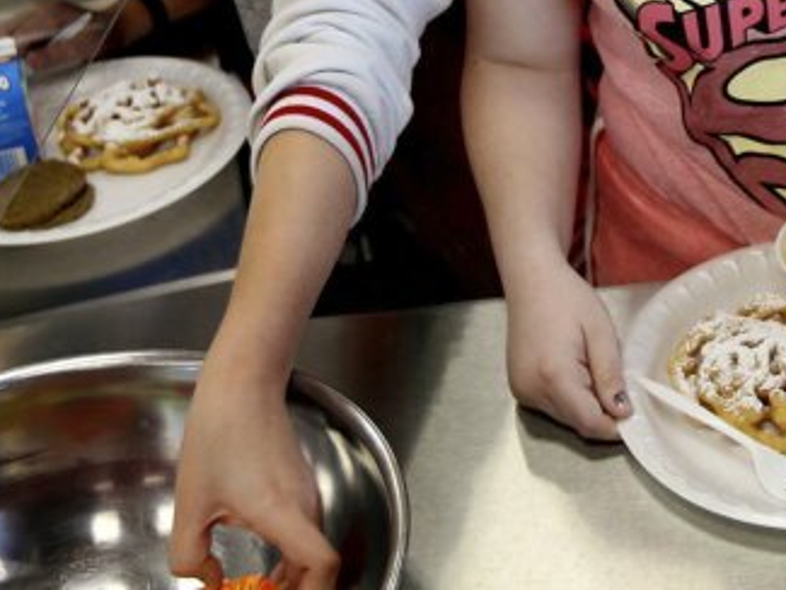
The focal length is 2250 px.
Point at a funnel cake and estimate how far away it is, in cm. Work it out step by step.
Position in the image: (134, 126)
Endpoints: (59, 141), (218, 110)
Apparent size = √((218 − 59)² + (141 − 110)²) = 162 px
True size ≈ 13.0 cm
Distance = focal length × true size / apparent size = 2250 × 13.0 / 162 = 180.6 cm
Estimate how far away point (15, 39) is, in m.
1.304
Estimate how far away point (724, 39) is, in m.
1.303
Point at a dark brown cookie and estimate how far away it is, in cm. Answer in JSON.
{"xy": [35, 194], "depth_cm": 171.7}
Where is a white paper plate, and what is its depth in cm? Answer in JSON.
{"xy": [731, 465], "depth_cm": 118.3}
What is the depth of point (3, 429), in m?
1.229
